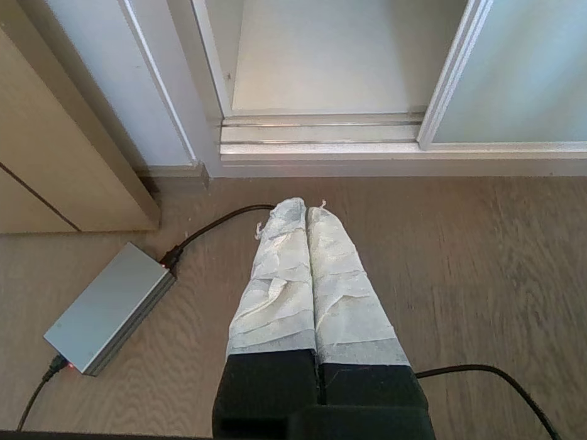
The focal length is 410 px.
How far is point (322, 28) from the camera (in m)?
0.886
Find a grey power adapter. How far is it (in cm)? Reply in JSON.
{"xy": [93, 327], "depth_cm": 66.3}
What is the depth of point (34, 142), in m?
0.521
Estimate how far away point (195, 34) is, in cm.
61.8
